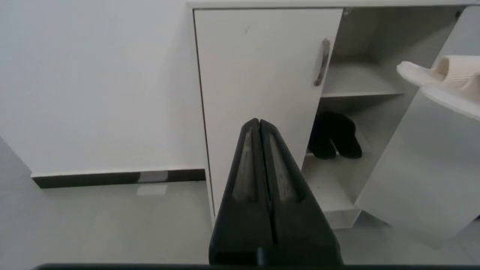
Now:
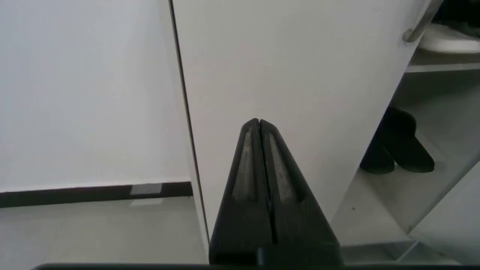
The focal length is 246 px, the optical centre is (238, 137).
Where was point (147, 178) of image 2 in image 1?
[159, 167]
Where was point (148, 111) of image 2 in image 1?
[163, 114]
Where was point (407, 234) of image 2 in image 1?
[353, 204]
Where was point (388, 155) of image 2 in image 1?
[333, 147]
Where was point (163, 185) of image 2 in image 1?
[171, 173]
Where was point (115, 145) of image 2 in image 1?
[137, 140]
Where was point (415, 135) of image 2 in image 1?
[354, 134]
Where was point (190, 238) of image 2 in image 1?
[193, 213]
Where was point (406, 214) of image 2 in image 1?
[352, 191]
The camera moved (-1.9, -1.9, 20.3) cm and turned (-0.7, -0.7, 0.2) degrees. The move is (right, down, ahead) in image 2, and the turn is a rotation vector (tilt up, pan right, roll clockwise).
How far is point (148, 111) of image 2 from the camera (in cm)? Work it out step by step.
In image 1: (163, 114)
Lens distortion: small
Corrected for the turn = (163, 114) rotated by (0.7, 0.7, -0.2) degrees = (166, 111)
Disparity in x = 166 − 148 = 18 px
Pixels from centre = 166 − 238 = -72 px
Depth = (focal length × move right − pixels from centre × move ahead) / disparity = (246 × (-1.9) − (-72) × 20.3) / 18 = (-467.4 − (-1461.6)) / 18 = 994.2 / 18 = 55.2 cm
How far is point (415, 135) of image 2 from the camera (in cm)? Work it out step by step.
In image 1: (354, 134)
Lens distortion: small
Corrected for the turn = (354, 134) rotated by (0.7, 0.7, -0.2) degrees = (358, 131)
Disparity in x = 358 − 415 = -57 px
Pixels from centre = 358 − 238 = 120 px
Depth = (focal length × move right − pixels from centre × move ahead) / disparity = (246 × (-1.9) − 120 × 20.3) / (-57) = (-467.4 − 2436) / (-57) = -2903.4 / (-57) = 50.9 cm
